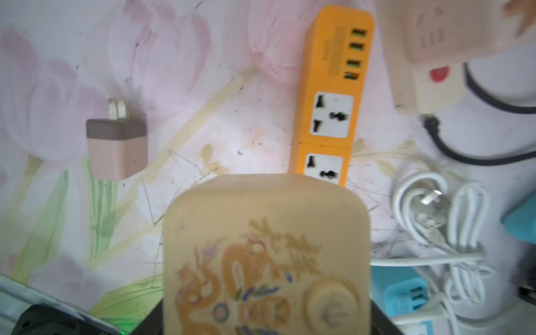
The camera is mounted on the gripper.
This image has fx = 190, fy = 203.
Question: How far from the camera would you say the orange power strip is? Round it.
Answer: Roughly 6 inches.

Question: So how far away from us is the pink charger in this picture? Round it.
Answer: Roughly 6 inches.

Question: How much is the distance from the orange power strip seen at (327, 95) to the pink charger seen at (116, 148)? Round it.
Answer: Roughly 7 inches.

